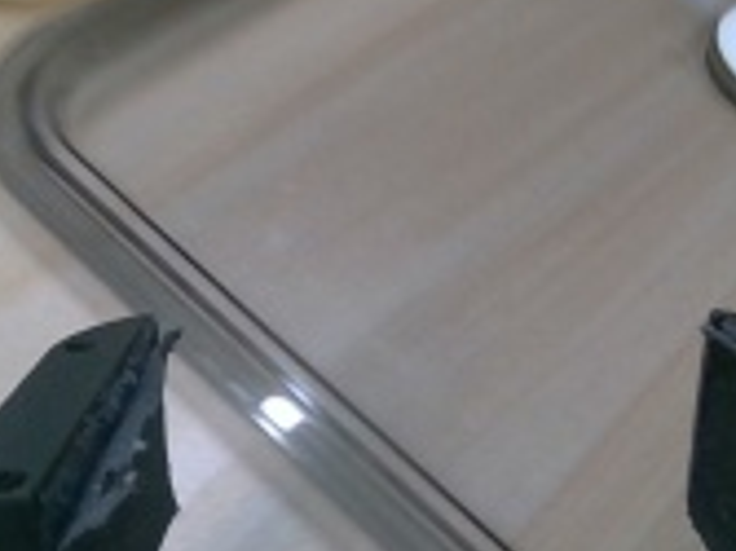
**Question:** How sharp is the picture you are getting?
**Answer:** It is rather blurry and low in detail, with a bright glare spot on the clear rim.

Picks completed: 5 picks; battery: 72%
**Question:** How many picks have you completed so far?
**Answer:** I have completed 5 picks.

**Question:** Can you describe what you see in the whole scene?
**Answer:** My two dark gripper fingers are at the lower left and right edges, with nothing between their tips. Below them is what looks like a clear tray or container with a rounded corner, on a pale surface with wood-like streaks. Part of a round object with a white top and a dark edge shows at the upper right.

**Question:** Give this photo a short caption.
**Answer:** Gripper above a clear-rimmed tray

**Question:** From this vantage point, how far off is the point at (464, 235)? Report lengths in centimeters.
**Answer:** 18.0 cm

